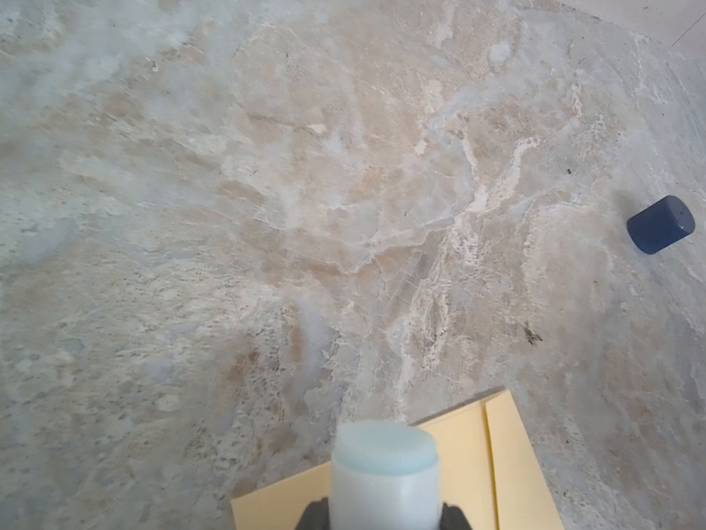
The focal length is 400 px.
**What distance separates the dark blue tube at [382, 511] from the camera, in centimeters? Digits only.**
6.9

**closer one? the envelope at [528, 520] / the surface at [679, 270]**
envelope at [528, 520]

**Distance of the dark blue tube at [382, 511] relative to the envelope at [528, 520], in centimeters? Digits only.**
10.1

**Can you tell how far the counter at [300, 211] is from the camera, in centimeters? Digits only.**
16.1

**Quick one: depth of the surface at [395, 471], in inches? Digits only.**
2.8

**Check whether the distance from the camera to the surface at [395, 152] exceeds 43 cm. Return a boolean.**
False

